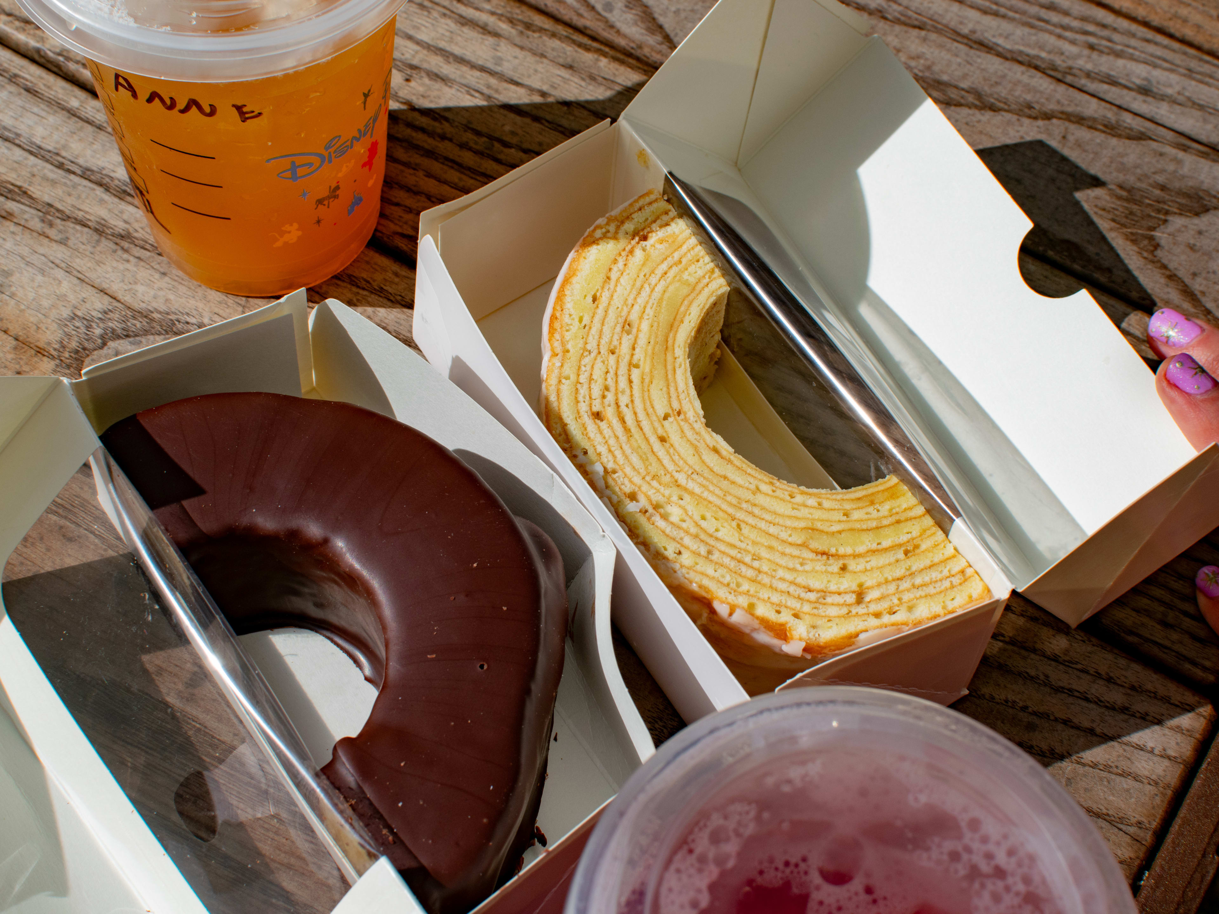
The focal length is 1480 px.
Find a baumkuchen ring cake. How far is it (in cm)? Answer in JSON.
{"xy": [708, 491], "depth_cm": 39.8}
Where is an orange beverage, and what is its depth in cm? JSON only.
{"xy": [257, 166], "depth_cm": 38.6}
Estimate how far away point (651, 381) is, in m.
0.42
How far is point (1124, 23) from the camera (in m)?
0.51
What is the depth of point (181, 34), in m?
0.35
